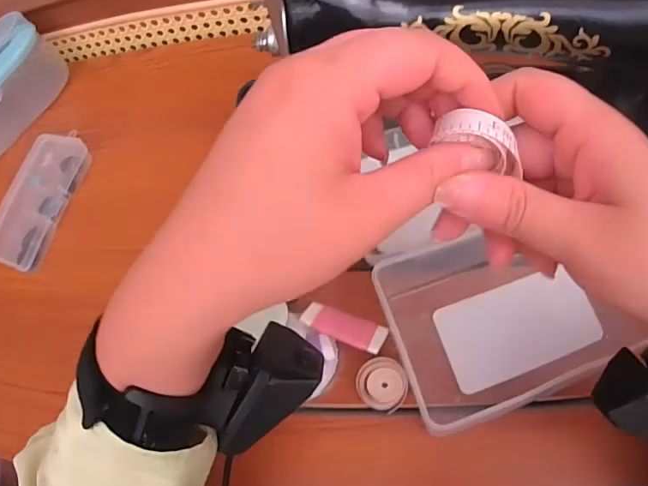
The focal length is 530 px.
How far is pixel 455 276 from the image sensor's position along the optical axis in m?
0.35

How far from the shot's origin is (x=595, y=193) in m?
0.17

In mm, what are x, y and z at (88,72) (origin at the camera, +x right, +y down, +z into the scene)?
(-259, -183, 511)

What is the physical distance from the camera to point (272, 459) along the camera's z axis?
32.0 centimetres

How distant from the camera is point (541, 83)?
178 millimetres

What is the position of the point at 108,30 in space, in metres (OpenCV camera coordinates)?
(-0.235, -0.225, 0.496)

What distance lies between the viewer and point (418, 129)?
203mm

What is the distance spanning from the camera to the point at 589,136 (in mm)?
164

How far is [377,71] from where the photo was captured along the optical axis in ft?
0.51

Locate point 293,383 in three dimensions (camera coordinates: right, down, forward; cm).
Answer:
(-1.3, 5.7, 20.8)

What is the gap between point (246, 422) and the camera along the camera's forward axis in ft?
0.72

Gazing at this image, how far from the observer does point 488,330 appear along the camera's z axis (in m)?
0.33
